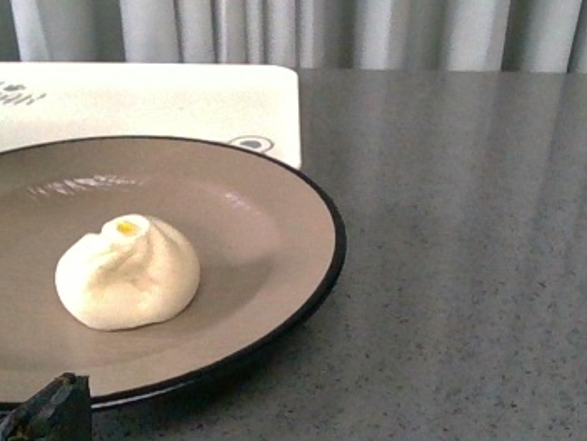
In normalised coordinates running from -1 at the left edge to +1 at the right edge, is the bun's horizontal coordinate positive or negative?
negative
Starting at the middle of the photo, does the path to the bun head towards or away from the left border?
towards
